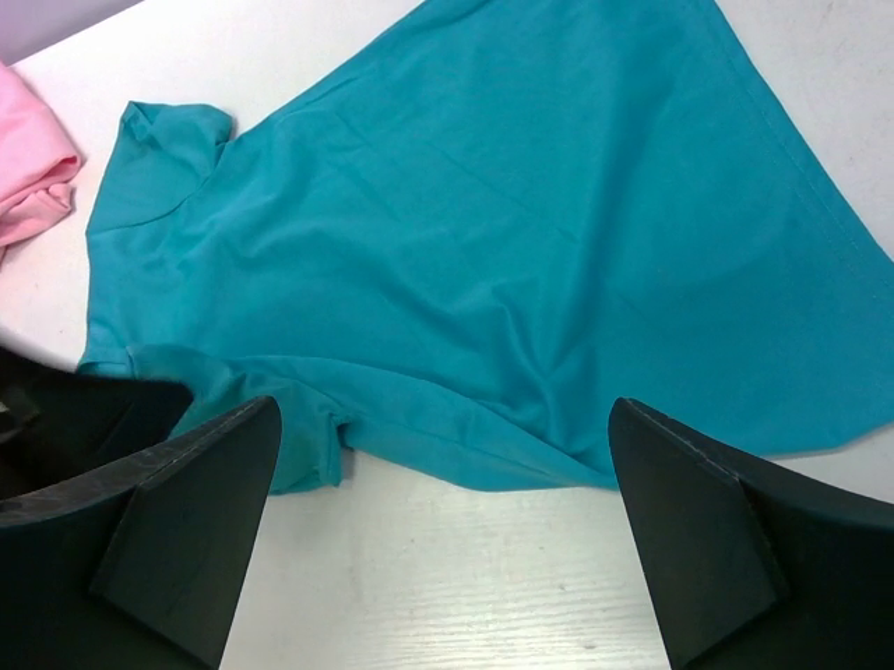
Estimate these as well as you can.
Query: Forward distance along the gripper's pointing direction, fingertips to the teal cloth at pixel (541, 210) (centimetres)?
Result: 22.1cm.
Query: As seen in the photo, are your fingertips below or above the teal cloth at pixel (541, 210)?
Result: Below.
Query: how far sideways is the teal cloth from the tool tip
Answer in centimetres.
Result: Right 6.9cm.
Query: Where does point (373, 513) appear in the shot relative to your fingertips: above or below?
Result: Below.
